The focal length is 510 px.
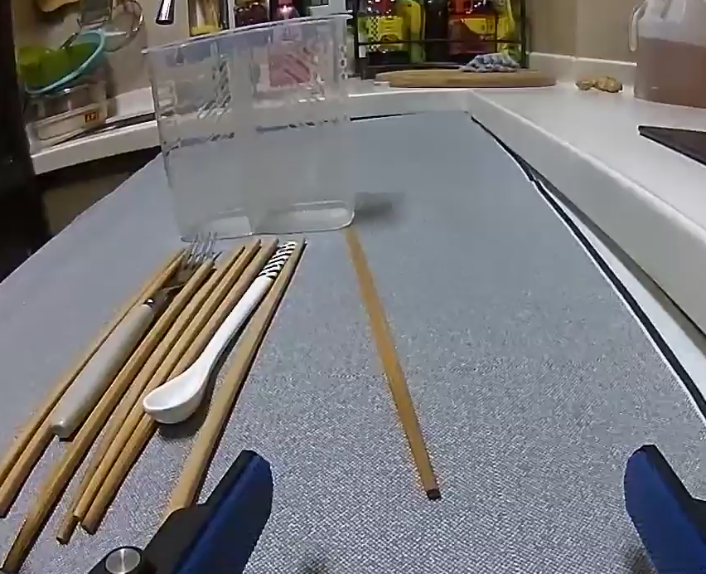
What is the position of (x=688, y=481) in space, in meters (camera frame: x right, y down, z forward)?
(0.108, 0.064, 0.132)

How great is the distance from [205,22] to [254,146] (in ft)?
3.870

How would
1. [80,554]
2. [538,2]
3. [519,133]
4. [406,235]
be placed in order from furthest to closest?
[538,2] → [519,133] → [406,235] → [80,554]

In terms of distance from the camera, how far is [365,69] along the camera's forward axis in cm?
114.2

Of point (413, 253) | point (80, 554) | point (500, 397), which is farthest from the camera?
point (413, 253)

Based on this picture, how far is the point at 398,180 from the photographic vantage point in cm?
46.9

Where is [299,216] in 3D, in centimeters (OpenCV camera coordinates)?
(-4.1, -5.3, 38.2)

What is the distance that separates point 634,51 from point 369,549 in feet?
2.997

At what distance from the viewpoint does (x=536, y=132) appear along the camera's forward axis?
0.411 m

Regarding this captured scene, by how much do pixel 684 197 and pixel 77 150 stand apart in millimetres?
943

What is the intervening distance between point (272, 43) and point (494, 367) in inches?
10.40

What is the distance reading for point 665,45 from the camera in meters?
0.631

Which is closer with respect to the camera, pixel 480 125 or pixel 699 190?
pixel 699 190

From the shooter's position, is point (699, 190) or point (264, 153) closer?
point (699, 190)

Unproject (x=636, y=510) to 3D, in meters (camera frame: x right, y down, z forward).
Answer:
(0.064, 0.052, 0.096)

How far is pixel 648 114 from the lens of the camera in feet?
1.752

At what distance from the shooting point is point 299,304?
0.277m

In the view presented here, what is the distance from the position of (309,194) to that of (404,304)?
0.151m

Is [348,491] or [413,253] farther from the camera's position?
[413,253]

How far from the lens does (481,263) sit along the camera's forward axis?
0.295 metres

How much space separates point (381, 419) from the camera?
18.7 cm

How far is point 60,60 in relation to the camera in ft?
3.463

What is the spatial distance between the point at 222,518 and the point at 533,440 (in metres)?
0.116
